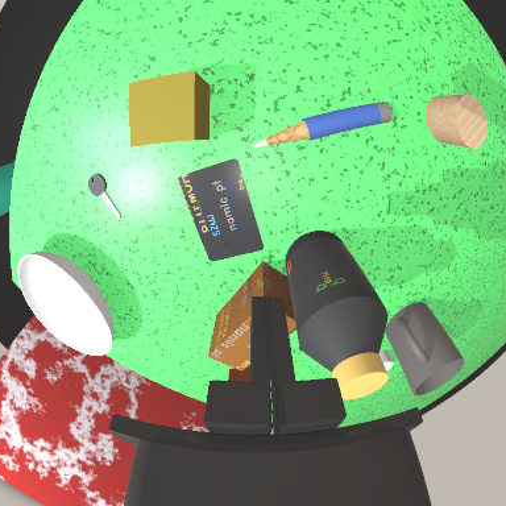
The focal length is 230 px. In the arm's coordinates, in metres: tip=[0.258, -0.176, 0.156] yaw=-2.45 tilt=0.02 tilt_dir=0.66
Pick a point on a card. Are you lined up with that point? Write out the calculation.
Card: at (222, 210)
Going straight down, the gripper lands at: (262, 216)
Offset right in the picture ≈ -0.035 m
Offset up in the picture ≈ 0.004 m
Picture right, in the arm's axes = (cos(yaw), sin(yaw)) = (cos(-2.45), sin(-2.45)) = (-0.770, -0.638)
Picture up, in the arm's axes = (-sin(yaw), cos(yaw)) = (0.638, -0.770)
Move = offset right × picture right + offset up × picture up = -0.035 × (-0.770, -0.638) + 0.004 × (0.638, -0.770) = (0.030, 0.019) m
New position = tip + move = (0.258, -0.176) + (0.030, 0.019) = (0.288, -0.157) m
Length of the move = √(0.030² + 0.019²) = 0.036 m
Lined up (within 0.02 m)? 0.036 ≥ 0.02, so no
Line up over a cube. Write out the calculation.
Cube: at (169, 110)
Going straight down, the gripper lands at: (262, 216)
Offset right in the picture ≈ -0.061 m
Offset up in the picture ≈ 0.086 m
Picture right, in the arm's axes = (cos(yaw), sin(yaw)) = (cos(-2.45), sin(-2.45)) = (-0.770, -0.638)
Picture up, in the arm's axes = (-sin(yaw), cos(yaw)) = (0.638, -0.770)
Move = offset right × picture right + offset up × picture up = -0.061 × (-0.770, -0.638) + 0.086 × (0.638, -0.770) = (0.102, -0.027) m
New position = tip + move = (0.258, -0.176) + (0.102, -0.027) = (0.360, -0.203) m
Length of the move = √(0.102² + (-0.027)²) = 0.106 m
Already lined up (within 0.02 m)? 0.106 ≥ 0.02, so no
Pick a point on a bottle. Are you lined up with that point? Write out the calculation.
Bottle: at (336, 312)
Going straight down, the gripper lands at: (262, 216)
Offset right in the picture ≈ 0.041 m
Offset up in the picture ≈ -0.018 m
Picture right, in the arm's axes = (cos(yaw), sin(yaw)) = (cos(-2.45), sin(-2.45)) = (-0.770, -0.638)
Picture up, in the arm's axes = (-sin(yaw), cos(yaw)) = (0.638, -0.770)
Move = offset right × picture right + offset up × picture up = 0.041 × (-0.770, -0.638) + (-0.018) × (0.638, -0.770) = (-0.043, -0.012) m
New position = tip + move = (0.258, -0.176) + (-0.043, -0.012) = (0.215, -0.188) m
Length of the move = √((-0.043)² + (-0.012)²) = 0.045 m
Lined up (within 0.02 m)? 0.045 ≥ 0.02, so no
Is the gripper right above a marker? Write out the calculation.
Marker: at (332, 123)
Going straight down, the gripper lands at: (262, 216)
Offset right in the picture ≈ 0.046 m
Offset up in the picture ≈ 0.082 m
Picture right, in the arm's axes = (cos(yaw), sin(yaw)) = (cos(-2.45), sin(-2.45)) = (-0.770, -0.638)
Picture up, in the arm's axes = (-sin(yaw), cos(yaw)) = (0.638, -0.770)
Move = offset right × picture right + offset up × picture up = 0.046 × (-0.770, -0.638) + 0.082 × (0.638, -0.770) = (0.017, -0.092) m
New position = tip + move = (0.258, -0.176) + (0.017, -0.092) = (0.275, -0.268) m
Length of the move = √(0.017² + (-0.092)²) = 0.094 m
Lined up (within 0.02 m)? 0.094 ≥ 0.02, so no
